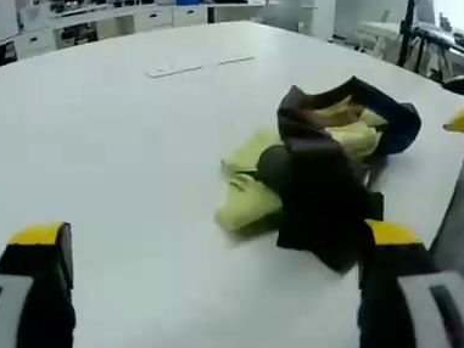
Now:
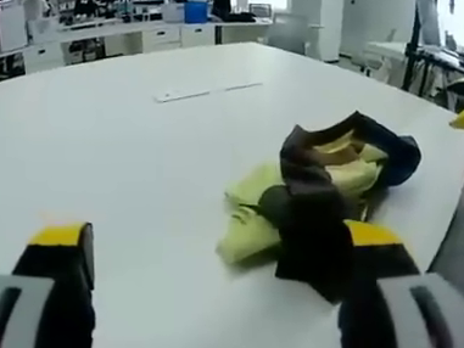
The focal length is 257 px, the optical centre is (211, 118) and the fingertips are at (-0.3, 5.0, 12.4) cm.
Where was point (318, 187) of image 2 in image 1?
[319, 144]
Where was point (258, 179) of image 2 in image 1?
[255, 143]
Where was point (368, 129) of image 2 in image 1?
[366, 94]
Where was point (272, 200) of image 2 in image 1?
[270, 161]
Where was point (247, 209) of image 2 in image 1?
[245, 176]
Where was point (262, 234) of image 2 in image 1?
[262, 200]
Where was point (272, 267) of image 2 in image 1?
[273, 235]
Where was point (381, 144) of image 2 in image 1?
[380, 110]
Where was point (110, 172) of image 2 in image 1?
[102, 148]
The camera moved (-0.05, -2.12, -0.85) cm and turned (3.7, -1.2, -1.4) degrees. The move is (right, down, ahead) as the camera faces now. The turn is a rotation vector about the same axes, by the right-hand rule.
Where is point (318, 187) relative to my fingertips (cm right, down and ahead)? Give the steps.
Match in image 1: (319, 144)
Lens distortion: too large to triangulate
Depth by eye ≈ 17.7 cm
Right of the camera ≈ 8.0 cm
Down from the camera ≈ 5.3 cm
Offset = (right, down, depth) - fingertips = (8.0, 5.3, 17.7) - (-0.3, 5.0, 12.4) = (8.3, 0.3, 5.3) cm
Between the fingers? no
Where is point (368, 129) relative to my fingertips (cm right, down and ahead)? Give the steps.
Match in image 1: (366, 94)
Lens distortion: too large to triangulate
Depth by eye ≈ 28.8 cm
Right of the camera ≈ 20.2 cm
Down from the camera ≈ 1.5 cm
Offset = (right, down, depth) - fingertips = (20.2, 1.5, 28.8) - (-0.3, 5.0, 12.4) = (20.5, -3.5, 16.4) cm
Between the fingers? no
